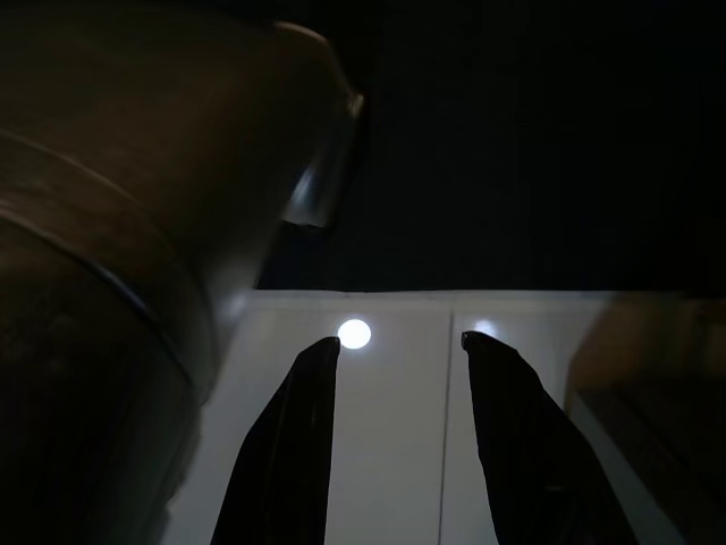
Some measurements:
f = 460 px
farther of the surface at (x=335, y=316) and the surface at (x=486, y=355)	the surface at (x=335, y=316)
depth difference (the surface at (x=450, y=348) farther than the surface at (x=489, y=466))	65.0 cm
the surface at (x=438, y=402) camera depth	67.6 cm
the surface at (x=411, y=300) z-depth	73.0 cm
